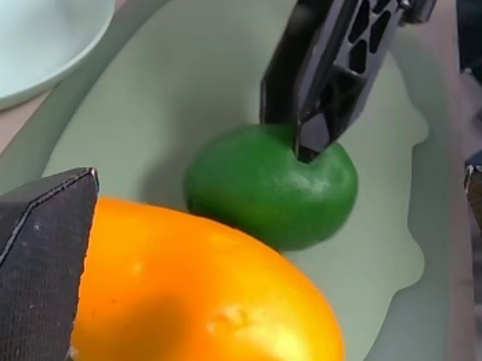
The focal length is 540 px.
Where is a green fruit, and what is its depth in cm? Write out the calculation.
Pixel: (249, 183)
Endpoints: (201, 151), (348, 214)
Span in pixels = sqrt((348 - 201)**2 + (214 - 151)**2) = 160 px
Actual span ~ 5.8 cm
Distance = focal length * actual span / span in pixels = 540 * 5.8 / 160 = 19.6 cm
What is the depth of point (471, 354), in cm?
19.7
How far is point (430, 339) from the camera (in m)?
0.197
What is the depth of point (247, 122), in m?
0.241
